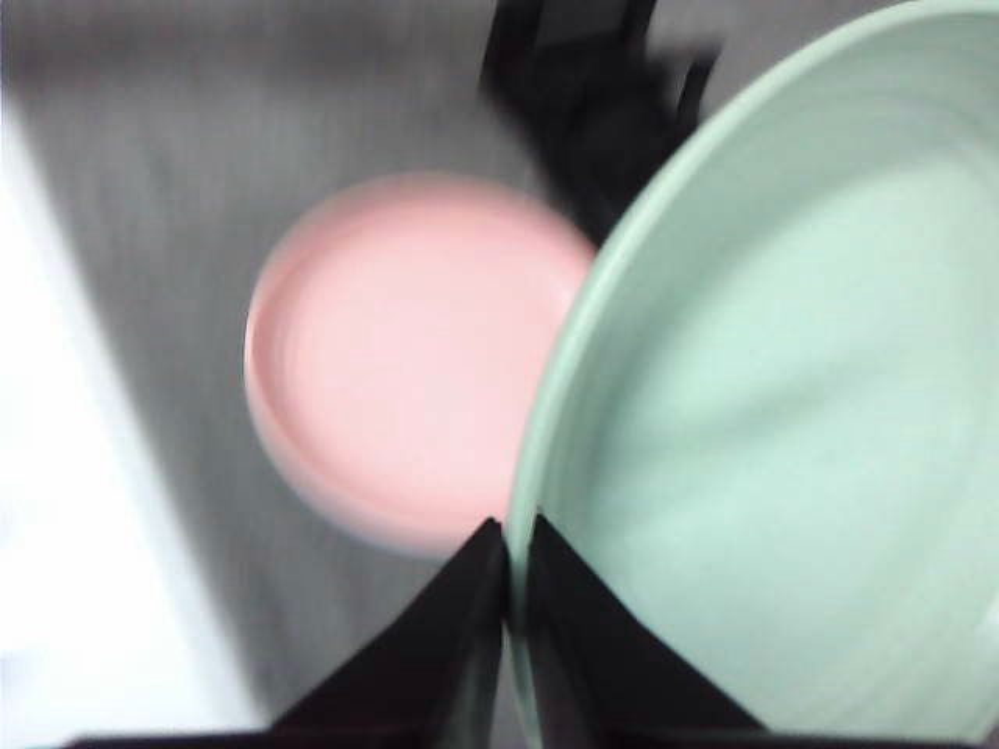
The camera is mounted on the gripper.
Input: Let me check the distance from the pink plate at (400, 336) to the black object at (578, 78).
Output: 8.2 inches
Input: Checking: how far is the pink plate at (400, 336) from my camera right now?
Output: 15.2 inches
